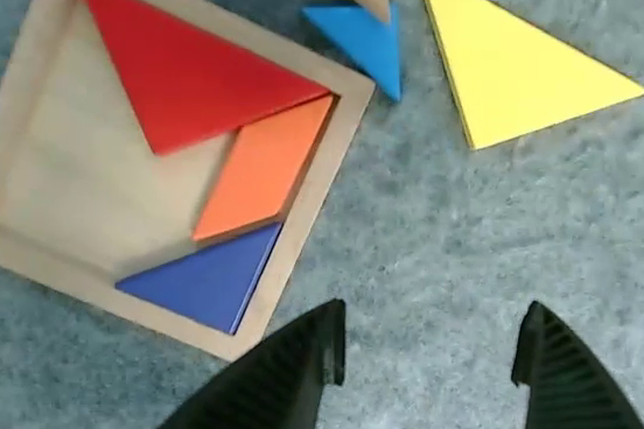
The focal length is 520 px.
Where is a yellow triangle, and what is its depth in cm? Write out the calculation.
Position in the image: (520, 83)
Endpoints: (470, 142), (534, 27)
Size in the image = sqrt((534 - 470)^2 + (142 - 27)^2) = 132 px
True size: about 4.8 cm
Distance from the camera = focal length * true size / size in the image = 520 * 4.8 / 132 = 18.9 cm
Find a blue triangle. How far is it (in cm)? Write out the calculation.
Position in the image: (207, 287)
Endpoints: (197, 252), (226, 332)
Size in the image = sqrt((226 - 197)^2 + (332 - 252)^2) = 85 px
True size: about 3.3 cm
Distance from the camera = focal length * true size / size in the image = 520 * 3.3 / 85 = 20.2 cm
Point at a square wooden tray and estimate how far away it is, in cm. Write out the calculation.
Position in the image: (92, 211)
Endpoints: (84, 301), (218, 7)
Size in the image = sqrt((218 - 84)^2 + (301 - 7)^2) = 323 px
True size: about 11.9 cm
Distance from the camera = focal length * true size / size in the image = 520 * 11.9 / 323 = 19.2 cm
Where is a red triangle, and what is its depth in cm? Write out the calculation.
Position in the image: (196, 86)
Endpoints: (149, 146), (203, 30)
Size in the image = sqrt((203 - 149)^2 + (146 - 30)^2) = 128 px
True size: about 4.6 cm
Distance from the camera = focal length * true size / size in the image = 520 * 4.6 / 128 = 18.7 cm
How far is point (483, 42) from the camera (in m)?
0.196
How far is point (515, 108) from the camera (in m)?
0.200
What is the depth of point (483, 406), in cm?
22.2
